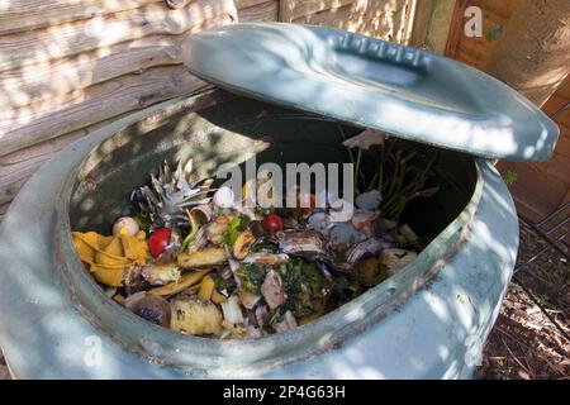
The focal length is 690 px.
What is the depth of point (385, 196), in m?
1.31
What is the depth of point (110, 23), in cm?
130.5
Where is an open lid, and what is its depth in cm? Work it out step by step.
Location: (373, 86)
Endpoints: (185, 41), (557, 134)
Size in pixels = √((557 - 185)² + (134 - 41)²) = 383 px
Actual size ≈ 53.0 cm
Depth = focal length · actual size / size in pixels = 690 · 53.0 / 383 = 95.5 cm
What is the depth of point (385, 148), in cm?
128.4
